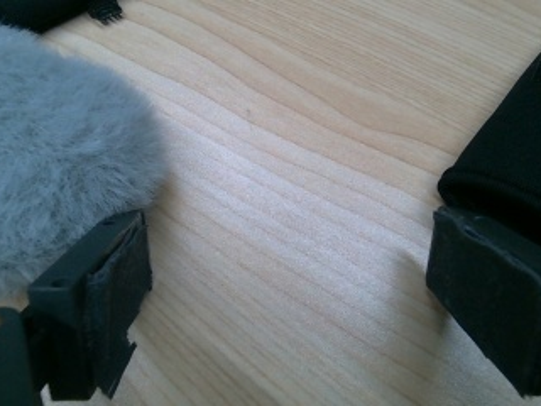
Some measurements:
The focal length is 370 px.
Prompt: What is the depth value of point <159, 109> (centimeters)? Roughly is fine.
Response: Estimated at 13 centimeters.

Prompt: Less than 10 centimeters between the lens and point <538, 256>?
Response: Yep.

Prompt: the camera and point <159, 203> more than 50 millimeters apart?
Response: Yep.

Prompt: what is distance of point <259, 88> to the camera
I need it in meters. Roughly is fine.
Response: Around 0.14 meters.

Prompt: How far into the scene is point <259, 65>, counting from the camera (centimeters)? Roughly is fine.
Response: 15 centimeters, roughly.

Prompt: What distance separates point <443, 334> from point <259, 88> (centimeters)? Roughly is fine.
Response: Around 10 centimeters.

